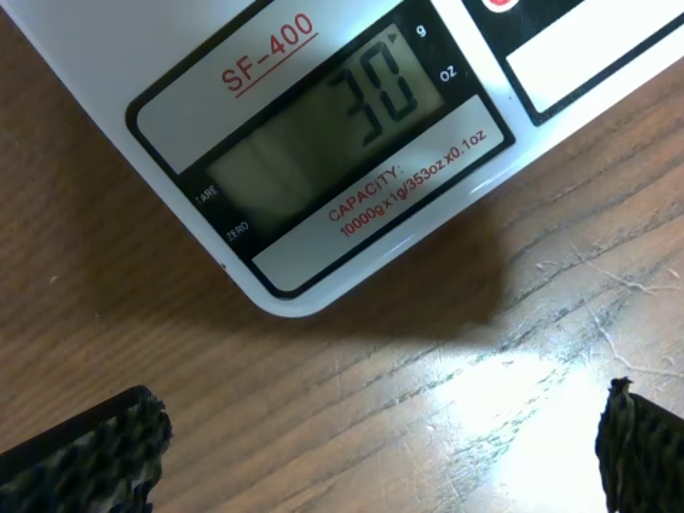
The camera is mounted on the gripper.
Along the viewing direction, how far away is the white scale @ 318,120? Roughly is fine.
10 cm.
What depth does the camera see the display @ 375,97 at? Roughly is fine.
10 cm.
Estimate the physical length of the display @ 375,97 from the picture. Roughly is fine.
5 cm.
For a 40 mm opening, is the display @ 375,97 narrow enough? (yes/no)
Yes.
